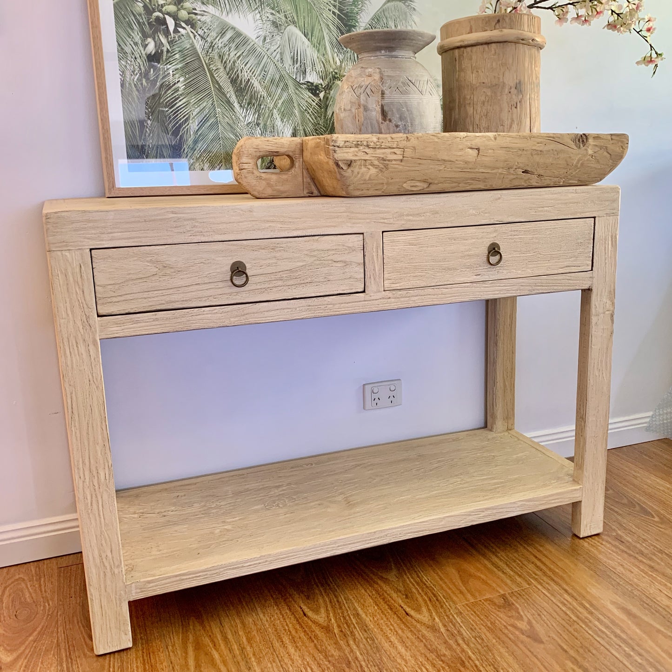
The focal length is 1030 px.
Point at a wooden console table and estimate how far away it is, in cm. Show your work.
Position in the image: (306, 283)
Endpoints: (69, 424), (613, 303)
Apparent span = √((613 - 69)² + (424 - 303)²) = 557 px
Real span ≈ 114.3 cm
Depth = focal length · real span / apparent span = 1030 · 114.3 / 557 = 211.4 cm
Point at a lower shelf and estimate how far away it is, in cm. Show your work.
Position in the image: (332, 507)
Endpoints: (123, 543), (570, 463)
Apparent span = √((570 - 123)² + (543 - 463)²) = 454 px
Real span ≈ 101.5 cm
Depth = focal length · real span / apparent span = 1030 · 101.5 / 454 = 230.3 cm
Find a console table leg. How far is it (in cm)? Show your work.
Position in the image: (89, 448)
Endpoints: (69, 250), (113, 650)
Apparent span = √((113 - 69)² + (650 - 250)²) = 402 px
Real span ≈ 75.8 cm
Depth = focal length · real span / apparent span = 1030 · 75.8 / 402 = 194.2 cm
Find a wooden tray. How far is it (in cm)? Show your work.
Position in the image: (424, 163)
Endpoints: (233, 168), (626, 152)
Apparent span = √((626 - 233)² + (168 - 152)²) = 393 px
Real span ≈ 79.9 cm
Depth = focal length · real span / apparent span = 1030 · 79.9 / 393 = 209.4 cm
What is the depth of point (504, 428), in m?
2.723
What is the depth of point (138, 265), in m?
1.921
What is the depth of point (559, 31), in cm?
260.6
